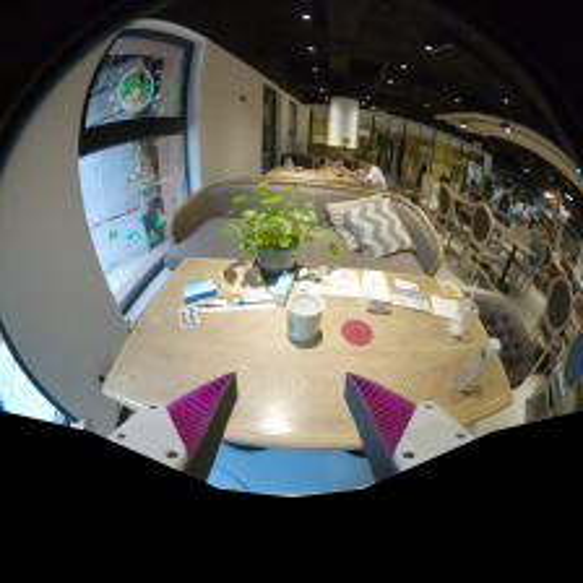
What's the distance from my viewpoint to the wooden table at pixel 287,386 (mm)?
about 456 millimetres

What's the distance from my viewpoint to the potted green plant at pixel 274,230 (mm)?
about 655 millimetres

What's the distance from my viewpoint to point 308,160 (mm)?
about 3534 millimetres

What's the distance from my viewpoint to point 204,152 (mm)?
about 1592 millimetres

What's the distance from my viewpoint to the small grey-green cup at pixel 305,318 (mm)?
about 500 millimetres

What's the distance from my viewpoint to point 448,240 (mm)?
about 3031 millimetres

